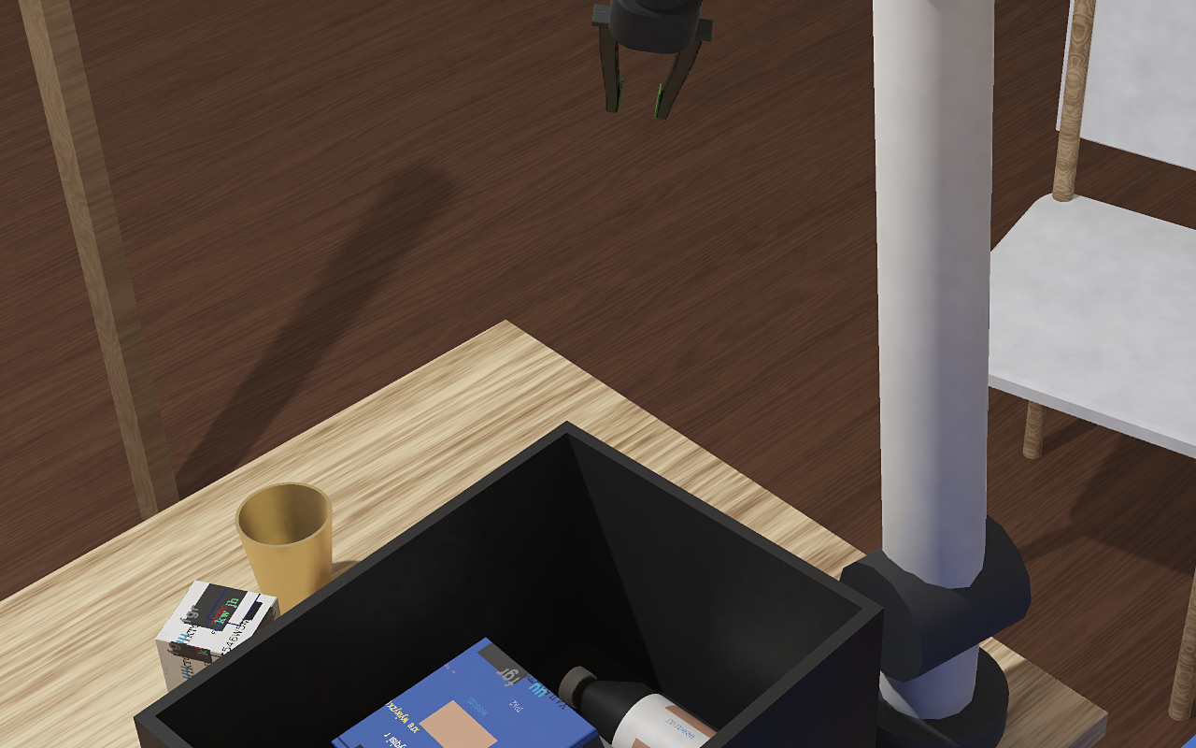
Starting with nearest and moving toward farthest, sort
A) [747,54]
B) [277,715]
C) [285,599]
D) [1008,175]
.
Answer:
[277,715], [285,599], [1008,175], [747,54]

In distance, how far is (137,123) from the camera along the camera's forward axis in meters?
3.96

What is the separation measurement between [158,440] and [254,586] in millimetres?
1234

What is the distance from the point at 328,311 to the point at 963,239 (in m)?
2.25

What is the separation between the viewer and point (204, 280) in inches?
139.49

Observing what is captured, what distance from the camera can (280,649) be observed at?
1399 mm

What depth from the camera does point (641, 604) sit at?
1583 millimetres

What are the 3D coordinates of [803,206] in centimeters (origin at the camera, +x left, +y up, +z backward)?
(-36.3, 29.7, -364.8)

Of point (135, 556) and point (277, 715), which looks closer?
point (277, 715)

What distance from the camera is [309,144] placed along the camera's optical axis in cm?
387.8

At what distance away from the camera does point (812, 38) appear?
13.508ft

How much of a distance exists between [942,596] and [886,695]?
0.13 metres

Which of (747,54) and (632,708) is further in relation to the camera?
(747,54)

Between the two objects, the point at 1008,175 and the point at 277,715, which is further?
the point at 1008,175

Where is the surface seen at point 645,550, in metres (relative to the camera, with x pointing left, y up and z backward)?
(-0.035, -0.132, -1.542)

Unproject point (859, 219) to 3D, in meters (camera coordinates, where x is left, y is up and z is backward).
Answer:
(-0.458, 0.271, -3.608)

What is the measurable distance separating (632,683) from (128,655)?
0.43 metres

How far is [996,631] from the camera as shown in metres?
1.51

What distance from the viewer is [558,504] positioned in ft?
5.16

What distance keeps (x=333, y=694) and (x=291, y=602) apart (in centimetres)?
23.9

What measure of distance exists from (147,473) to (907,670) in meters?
1.70

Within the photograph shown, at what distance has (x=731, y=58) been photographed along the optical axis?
13.348 feet

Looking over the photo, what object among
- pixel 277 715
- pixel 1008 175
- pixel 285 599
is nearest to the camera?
pixel 277 715
